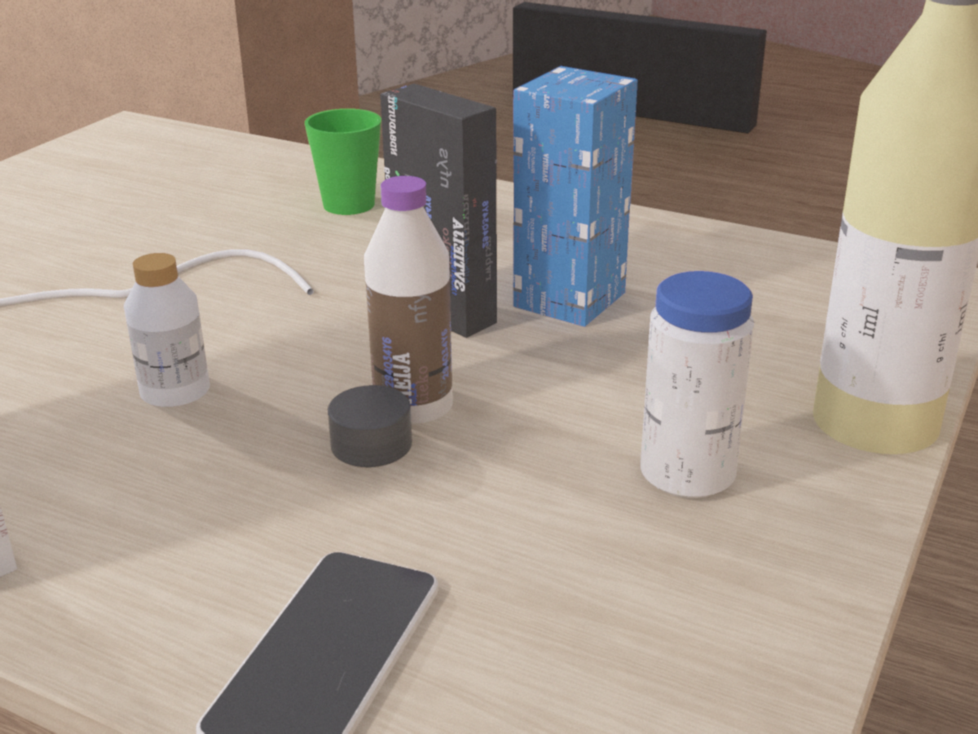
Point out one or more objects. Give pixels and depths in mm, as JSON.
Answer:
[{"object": "cup", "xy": [345, 158], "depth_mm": 1146}, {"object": "jar", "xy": [696, 382], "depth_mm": 724}]

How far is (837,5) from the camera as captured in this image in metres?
4.229

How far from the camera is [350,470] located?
2.641 feet

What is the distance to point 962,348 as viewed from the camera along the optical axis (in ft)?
3.092

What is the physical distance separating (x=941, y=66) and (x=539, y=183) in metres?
0.332

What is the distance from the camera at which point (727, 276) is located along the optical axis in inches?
29.24

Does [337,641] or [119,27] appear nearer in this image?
[337,641]

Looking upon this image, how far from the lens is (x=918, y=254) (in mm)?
742

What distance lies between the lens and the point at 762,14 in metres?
4.463

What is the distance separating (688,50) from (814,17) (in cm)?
101.1

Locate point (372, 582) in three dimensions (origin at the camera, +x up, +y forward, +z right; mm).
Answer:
(-125, 693, -68)

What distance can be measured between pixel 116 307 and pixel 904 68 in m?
0.654

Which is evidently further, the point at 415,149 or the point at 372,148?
the point at 372,148

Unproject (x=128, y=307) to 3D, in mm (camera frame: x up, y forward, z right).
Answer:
(43, 849, -257)

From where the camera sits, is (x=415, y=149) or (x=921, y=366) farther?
(x=415, y=149)

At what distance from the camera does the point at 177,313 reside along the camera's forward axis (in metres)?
0.845

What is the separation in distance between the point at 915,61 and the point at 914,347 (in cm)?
18.2

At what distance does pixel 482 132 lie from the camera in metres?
0.890
